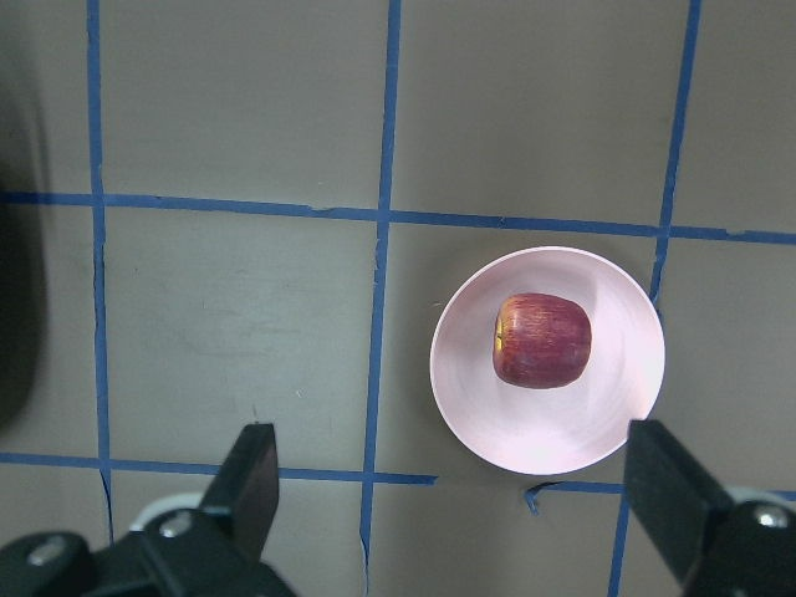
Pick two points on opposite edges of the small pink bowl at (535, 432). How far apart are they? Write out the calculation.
Real span ≈ 19.3 cm
Edges: (464, 443), (629, 278)
Span in the image = √((629 − 464)² + (443 − 278)²) = 233 px
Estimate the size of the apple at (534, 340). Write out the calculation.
Real span ≈ 7.1 cm
Edges: (494, 336), (590, 346)
Span in the image = √((590 − 494)² + (346 − 336)²) = 97 px
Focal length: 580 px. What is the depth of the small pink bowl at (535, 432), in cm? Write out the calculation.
Depth = focal length × real span / span in the image = 580 × 19.3 / 233 = 48.0 cm
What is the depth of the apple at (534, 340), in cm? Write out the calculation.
Depth = focal length × real span / span in the image = 580 × 7.1 / 97 = 42.5 cm
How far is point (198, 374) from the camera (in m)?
0.507
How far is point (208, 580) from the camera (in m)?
0.078
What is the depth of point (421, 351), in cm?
50.7
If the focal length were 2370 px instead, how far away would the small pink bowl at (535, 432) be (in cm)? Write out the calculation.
Depth = focal length × real span / span in the image = 2370 × 19.3 / 233 = 196.3 cm
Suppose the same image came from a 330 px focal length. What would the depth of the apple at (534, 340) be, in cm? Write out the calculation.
Depth = focal length × real span / span in the image = 330 × 7.1 / 97 = 24.2 cm
